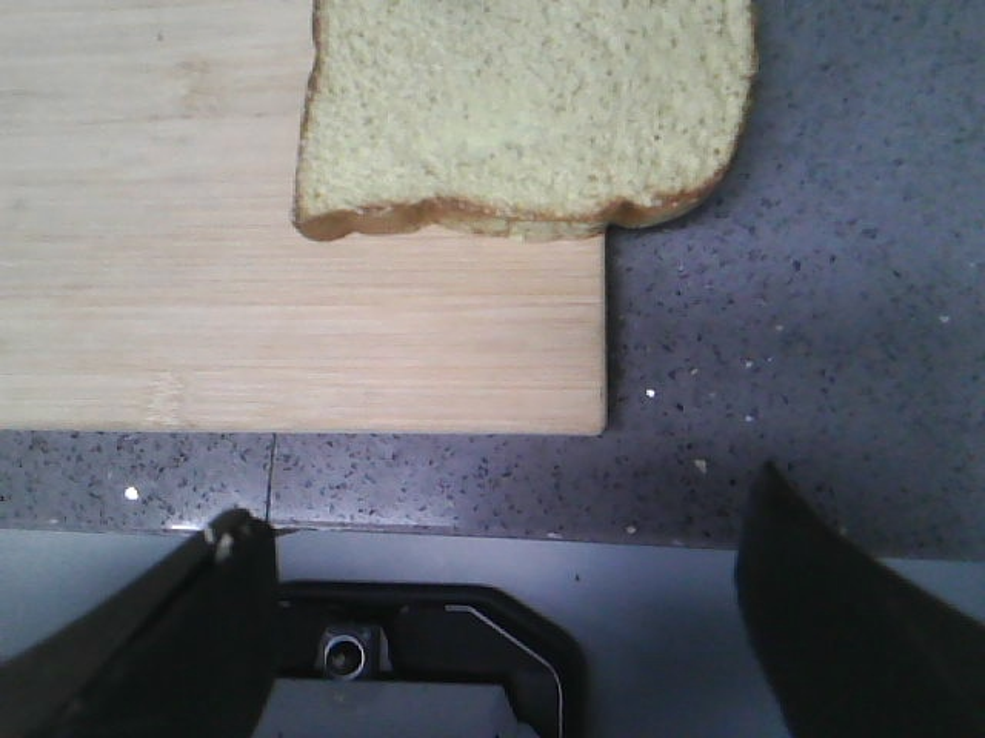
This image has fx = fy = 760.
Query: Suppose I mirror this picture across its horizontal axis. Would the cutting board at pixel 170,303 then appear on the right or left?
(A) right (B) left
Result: B
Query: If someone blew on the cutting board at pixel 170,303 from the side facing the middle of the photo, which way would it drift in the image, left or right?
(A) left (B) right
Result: A
